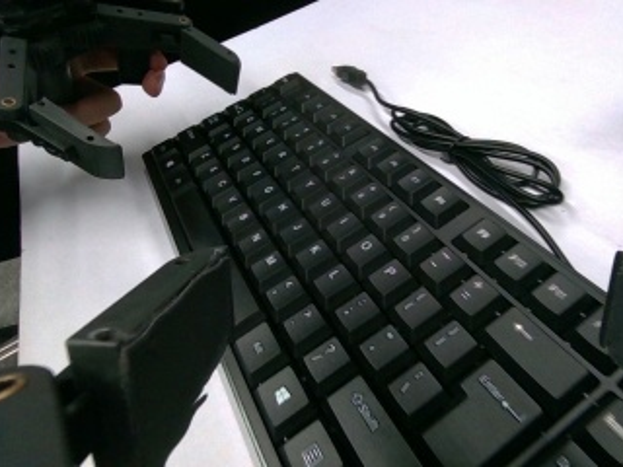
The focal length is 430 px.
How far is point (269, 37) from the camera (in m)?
0.435
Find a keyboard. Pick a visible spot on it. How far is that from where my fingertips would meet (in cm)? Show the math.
Where the fingertips would meet: pixel (406, 258), depth ≈ 11.2 cm
Keyboard: pixel (415, 355), depth ≈ 15.0 cm
Forward = object depth - fingertip depth = 15.0 - 11.2 = 3.8 cm
Right of the fingertips ≈ 0.6 cm
Down from the fingertips ≈ 3.7 cm
Straight-line distance = √(forward² + right² + down²) = √(3.8² + 0.6² + 3.7²) = 5.3 cm
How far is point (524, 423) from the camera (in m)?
0.124
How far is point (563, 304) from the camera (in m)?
0.145
